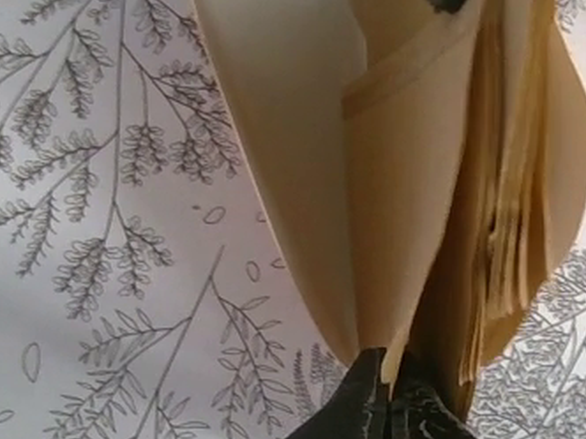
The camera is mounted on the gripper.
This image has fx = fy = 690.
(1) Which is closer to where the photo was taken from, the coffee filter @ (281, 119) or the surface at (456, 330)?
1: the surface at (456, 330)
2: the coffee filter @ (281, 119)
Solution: 1: the surface at (456, 330)
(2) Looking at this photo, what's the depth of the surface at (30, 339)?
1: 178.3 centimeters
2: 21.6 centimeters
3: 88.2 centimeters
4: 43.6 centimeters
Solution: 2: 21.6 centimeters
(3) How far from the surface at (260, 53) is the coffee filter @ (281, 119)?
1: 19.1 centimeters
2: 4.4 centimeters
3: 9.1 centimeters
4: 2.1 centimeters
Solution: 4: 2.1 centimeters
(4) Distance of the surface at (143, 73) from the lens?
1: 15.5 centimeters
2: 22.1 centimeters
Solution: 2: 22.1 centimeters
